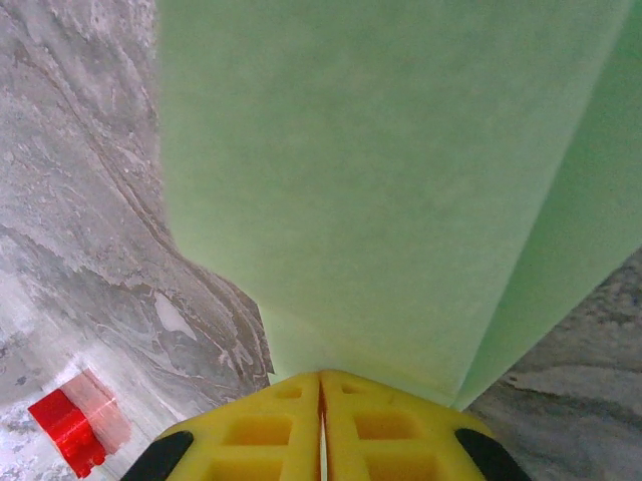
Q1. Which one is closer to the lens, the spot at pixel [125, 352] or the spot at pixel [422, 393], in this image? Tell me briefly.
A1. Closer: the spot at pixel [422, 393]

Q2. Along the viewing direction, how far away is the spot at pixel [52, 148]? Tell me briefly.
A2. Estimated at 0.132 m.

Q3. depth from camera for the spot at pixel [80, 61]
Tell me briefly.
A3. Approximately 0.096 m.

